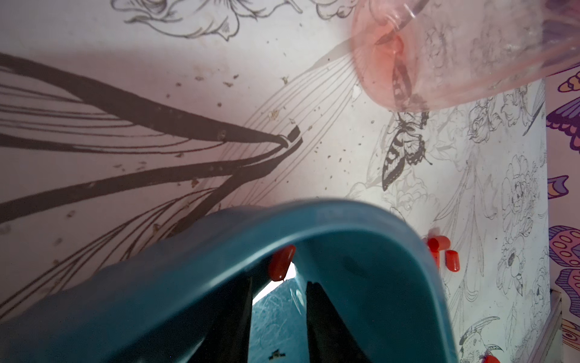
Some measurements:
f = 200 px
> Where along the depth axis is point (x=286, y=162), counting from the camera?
roughly 4.3 inches
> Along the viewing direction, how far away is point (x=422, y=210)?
roughly 6.7 inches
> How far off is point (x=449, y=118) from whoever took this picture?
roughly 7.3 inches
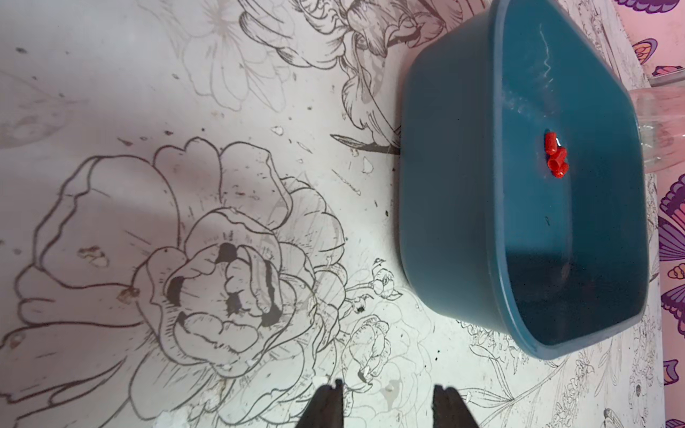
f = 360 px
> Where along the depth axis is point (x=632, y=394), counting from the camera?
roughly 16.7 inches
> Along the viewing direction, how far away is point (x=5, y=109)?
roughly 4.2 inches
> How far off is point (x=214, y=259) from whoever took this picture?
roughly 5.3 inches
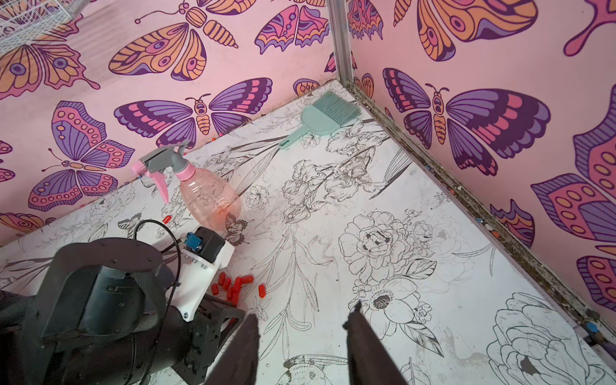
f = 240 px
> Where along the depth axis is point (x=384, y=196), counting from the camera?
roughly 16.4 inches
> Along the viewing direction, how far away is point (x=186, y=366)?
roughly 10.6 inches
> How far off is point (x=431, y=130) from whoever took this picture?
roughly 17.7 inches
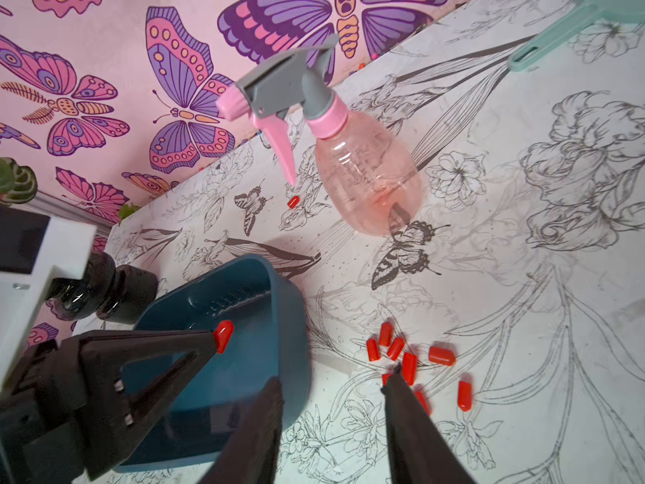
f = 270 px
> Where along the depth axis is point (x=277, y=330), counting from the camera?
roughly 9.1 inches
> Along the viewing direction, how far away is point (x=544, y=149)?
roughly 9.0 inches
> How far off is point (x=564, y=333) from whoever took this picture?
roughly 7.1 inches
